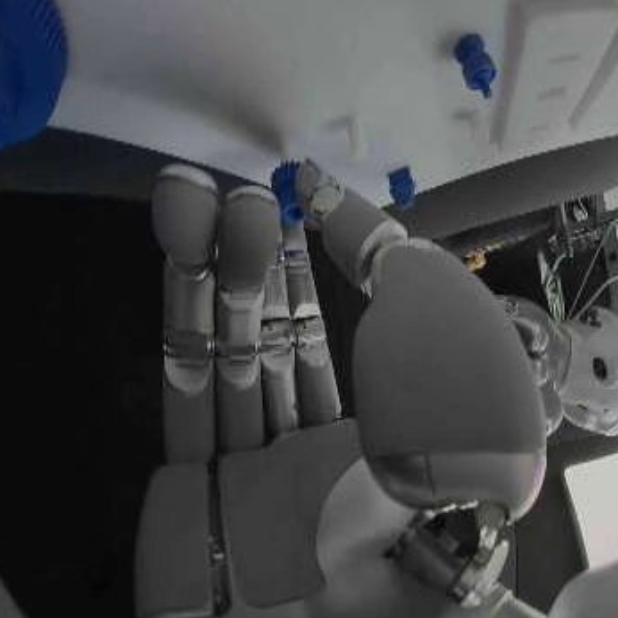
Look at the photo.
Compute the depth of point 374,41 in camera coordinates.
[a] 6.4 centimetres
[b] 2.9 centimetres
[a] 6.4 centimetres
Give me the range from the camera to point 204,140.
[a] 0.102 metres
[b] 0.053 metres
[a] 0.102 metres
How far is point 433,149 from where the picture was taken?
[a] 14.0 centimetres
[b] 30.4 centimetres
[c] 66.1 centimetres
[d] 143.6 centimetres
[a] 14.0 centimetres
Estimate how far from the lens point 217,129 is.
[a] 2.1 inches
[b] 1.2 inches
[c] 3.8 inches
[c] 3.8 inches
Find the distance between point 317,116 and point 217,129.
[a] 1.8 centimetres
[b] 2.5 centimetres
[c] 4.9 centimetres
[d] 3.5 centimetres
[c] 4.9 centimetres
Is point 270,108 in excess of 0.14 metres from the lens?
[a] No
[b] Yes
[a] No
